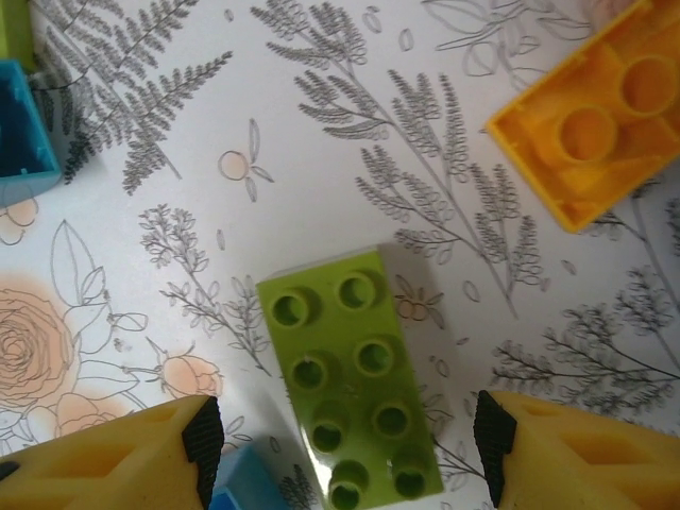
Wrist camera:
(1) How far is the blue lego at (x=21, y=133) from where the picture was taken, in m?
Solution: 0.109m
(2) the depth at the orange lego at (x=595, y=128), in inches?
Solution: 3.6in
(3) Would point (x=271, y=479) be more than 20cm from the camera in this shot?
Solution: No
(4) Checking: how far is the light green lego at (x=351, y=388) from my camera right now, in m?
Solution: 0.100m
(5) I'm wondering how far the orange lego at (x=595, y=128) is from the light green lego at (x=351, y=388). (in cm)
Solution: 8.1cm
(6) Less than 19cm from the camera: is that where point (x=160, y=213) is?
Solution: Yes
